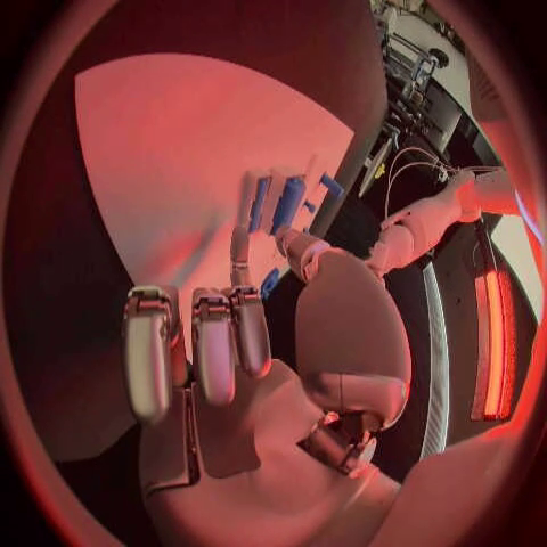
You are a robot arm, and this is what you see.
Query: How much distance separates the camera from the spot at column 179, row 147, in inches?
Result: 2.7 inches
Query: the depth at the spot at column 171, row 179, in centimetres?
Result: 7.6 centimetres
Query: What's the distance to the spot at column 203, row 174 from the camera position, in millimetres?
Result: 93 millimetres
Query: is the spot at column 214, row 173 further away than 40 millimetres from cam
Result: yes
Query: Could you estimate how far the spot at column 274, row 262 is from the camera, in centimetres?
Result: 34.2 centimetres
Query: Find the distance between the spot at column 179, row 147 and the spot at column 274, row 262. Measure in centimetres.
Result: 28.3 centimetres
